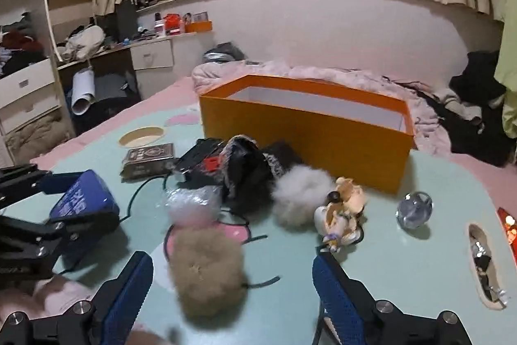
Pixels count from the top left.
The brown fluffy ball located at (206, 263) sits 5 inches from the camera.
